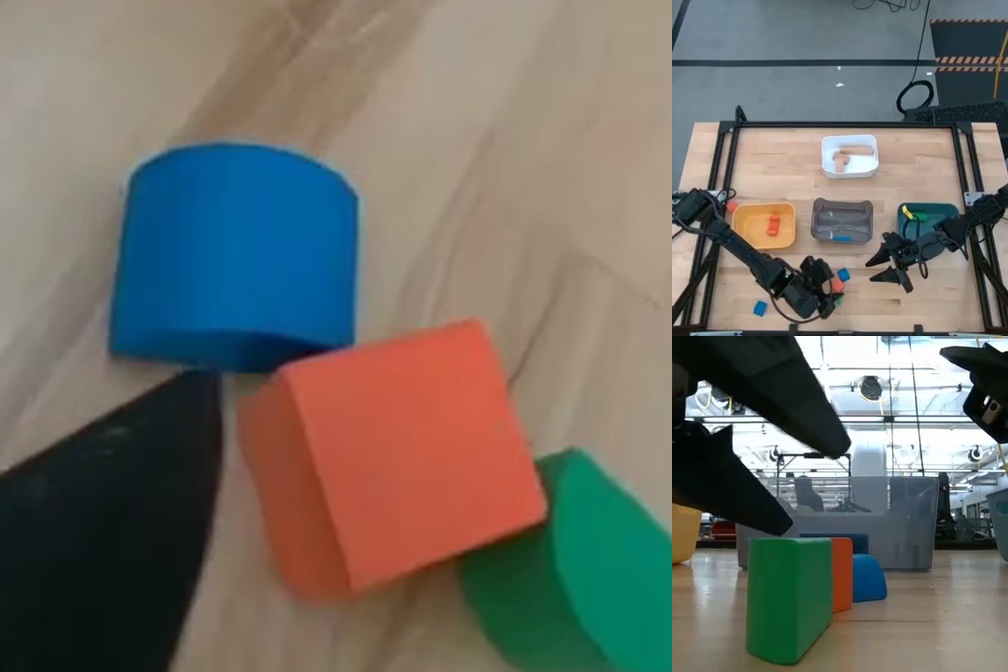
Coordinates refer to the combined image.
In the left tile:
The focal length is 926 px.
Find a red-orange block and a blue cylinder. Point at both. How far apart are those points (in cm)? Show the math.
Red-orange block: pixel (388, 456), depth ≈ 11.7 cm
Blue cylinder: pixel (232, 251), depth ≈ 13.0 cm
Difference in the image plane ≈ 3.4 cm
Depth difference = 13.0 - 11.7 = 1.3 cm
Total distance = √(difference in the image plane² + depth difference²) = √(3.4² + 1.3²) = 3.6 cm
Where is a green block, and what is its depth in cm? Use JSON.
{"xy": [608, 582], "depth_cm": 12.3}
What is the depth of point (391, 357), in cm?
12.3
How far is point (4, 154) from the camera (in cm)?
14.4
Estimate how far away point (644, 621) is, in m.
0.122
